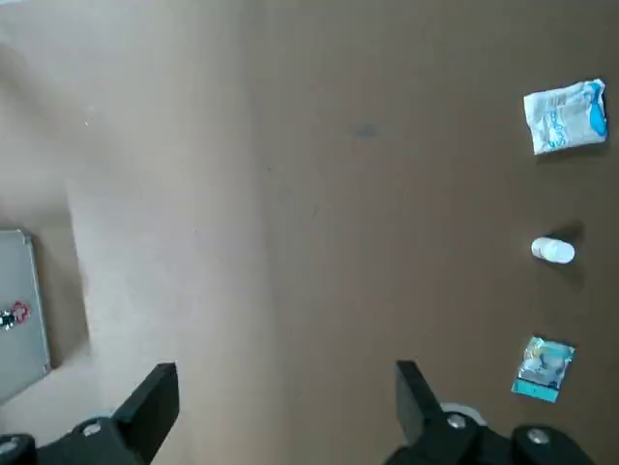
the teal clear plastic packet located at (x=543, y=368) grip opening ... 0.07 m
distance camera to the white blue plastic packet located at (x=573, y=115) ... 0.55 m
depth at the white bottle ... 0.55 m
